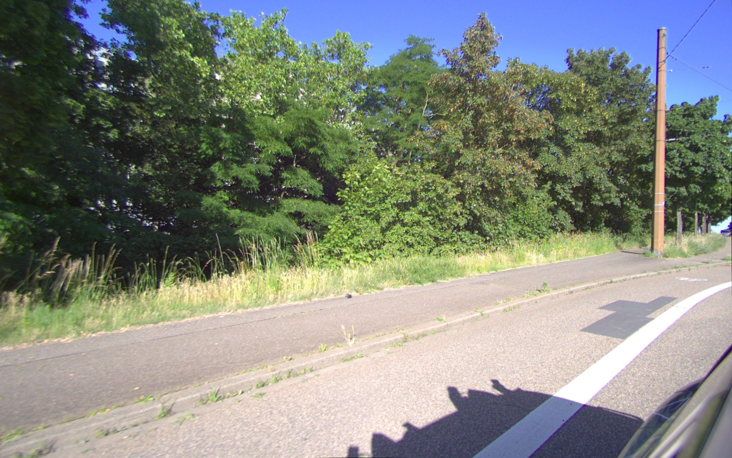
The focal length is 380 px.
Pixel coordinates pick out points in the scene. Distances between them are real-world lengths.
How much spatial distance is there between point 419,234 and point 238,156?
898 centimetres

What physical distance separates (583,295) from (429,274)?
3.50m

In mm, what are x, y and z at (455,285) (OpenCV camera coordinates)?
(2252, 1400, 9017)

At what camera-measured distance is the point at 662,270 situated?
13428 mm

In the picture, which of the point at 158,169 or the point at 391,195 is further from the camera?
the point at 158,169

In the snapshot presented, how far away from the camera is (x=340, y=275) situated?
28.9 ft

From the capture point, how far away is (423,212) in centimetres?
1310

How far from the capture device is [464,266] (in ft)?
37.0

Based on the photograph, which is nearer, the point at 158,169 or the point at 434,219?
the point at 434,219

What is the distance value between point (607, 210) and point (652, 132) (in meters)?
5.44

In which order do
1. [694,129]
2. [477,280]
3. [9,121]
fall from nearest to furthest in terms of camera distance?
[9,121], [477,280], [694,129]

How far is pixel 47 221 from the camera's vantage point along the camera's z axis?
12.7 m

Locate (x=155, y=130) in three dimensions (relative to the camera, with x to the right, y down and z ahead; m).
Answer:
(-8.97, -3.94, 16.51)

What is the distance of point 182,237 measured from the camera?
676 inches

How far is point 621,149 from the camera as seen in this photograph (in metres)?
22.7

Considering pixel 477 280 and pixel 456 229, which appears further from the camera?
pixel 456 229

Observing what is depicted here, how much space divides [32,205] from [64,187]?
1.75 meters

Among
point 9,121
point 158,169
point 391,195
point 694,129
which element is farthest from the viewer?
point 694,129

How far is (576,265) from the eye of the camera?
14080mm

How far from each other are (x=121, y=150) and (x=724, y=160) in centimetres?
3212

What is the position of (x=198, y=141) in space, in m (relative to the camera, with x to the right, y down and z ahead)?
(-7.95, -3.93, 18.51)

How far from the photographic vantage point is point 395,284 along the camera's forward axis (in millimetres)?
8890

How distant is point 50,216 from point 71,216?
1.84 meters
